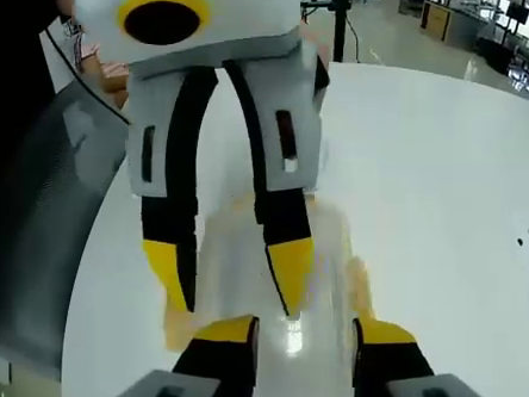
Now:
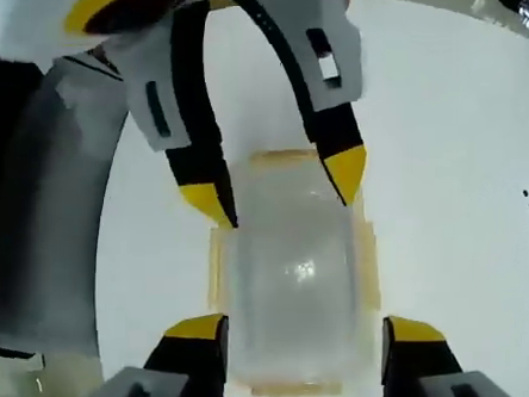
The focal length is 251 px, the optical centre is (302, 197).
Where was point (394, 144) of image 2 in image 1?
[385, 201]
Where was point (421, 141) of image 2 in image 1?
[411, 198]
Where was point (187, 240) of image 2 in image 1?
hidden
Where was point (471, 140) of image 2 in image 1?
[462, 194]
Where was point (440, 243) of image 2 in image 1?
[433, 297]
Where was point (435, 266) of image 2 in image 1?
[429, 320]
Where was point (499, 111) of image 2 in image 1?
[489, 165]
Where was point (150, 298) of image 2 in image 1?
[123, 335]
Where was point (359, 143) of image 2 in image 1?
moved
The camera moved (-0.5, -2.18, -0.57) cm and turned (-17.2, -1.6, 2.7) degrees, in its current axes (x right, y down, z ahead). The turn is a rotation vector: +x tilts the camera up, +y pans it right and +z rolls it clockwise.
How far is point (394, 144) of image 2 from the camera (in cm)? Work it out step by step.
In image 1: (385, 201)
Lens distortion: too large to triangulate
Depth by eye ≈ 27.9 cm
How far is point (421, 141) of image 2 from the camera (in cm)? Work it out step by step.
In image 1: (411, 198)
Lens distortion: too large to triangulate
Depth by eye ≈ 28.0 cm
